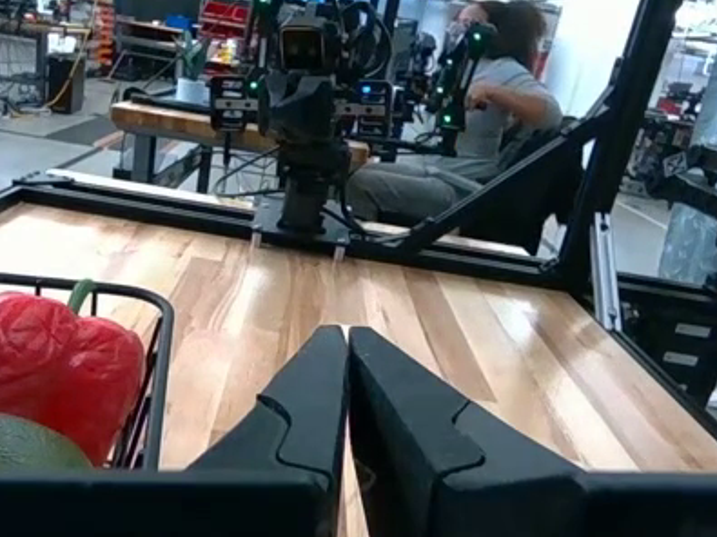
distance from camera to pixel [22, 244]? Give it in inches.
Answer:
approximately 23.7 inches
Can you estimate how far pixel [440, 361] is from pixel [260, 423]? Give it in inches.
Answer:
approximately 19.3 inches
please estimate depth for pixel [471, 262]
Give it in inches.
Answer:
approximately 31.1 inches
